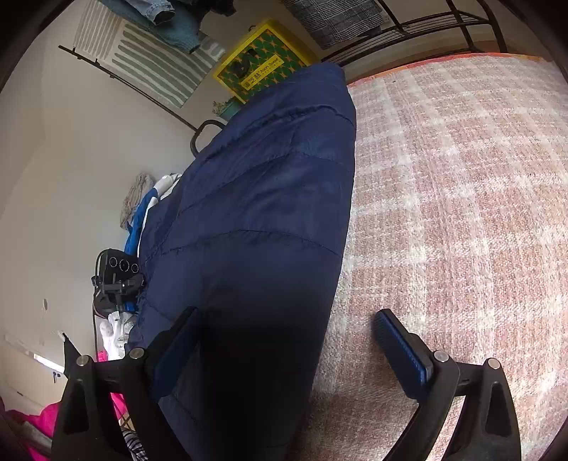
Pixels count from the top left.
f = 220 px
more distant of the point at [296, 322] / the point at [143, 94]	point at [143, 94]
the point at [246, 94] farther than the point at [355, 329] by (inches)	24
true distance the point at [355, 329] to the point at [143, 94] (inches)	54
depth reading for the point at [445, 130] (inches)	5
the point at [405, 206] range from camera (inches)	5
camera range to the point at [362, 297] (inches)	5
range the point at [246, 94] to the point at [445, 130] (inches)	34
